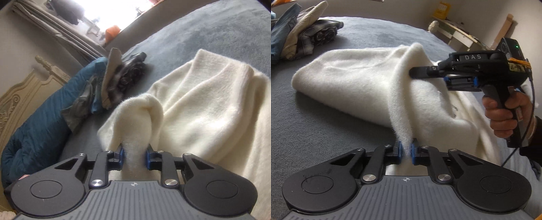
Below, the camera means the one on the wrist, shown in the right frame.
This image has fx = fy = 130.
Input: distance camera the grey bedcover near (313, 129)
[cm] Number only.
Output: 14.5
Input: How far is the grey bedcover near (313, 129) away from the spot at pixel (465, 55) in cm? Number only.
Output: 23.1
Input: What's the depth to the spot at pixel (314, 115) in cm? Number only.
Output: 15.7
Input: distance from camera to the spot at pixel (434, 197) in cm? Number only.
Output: 4.8
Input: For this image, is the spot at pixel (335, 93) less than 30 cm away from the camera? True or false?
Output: true
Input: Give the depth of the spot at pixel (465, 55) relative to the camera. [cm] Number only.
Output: 14.1
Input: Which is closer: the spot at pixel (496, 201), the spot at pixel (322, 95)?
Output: spot at pixel (496, 201)
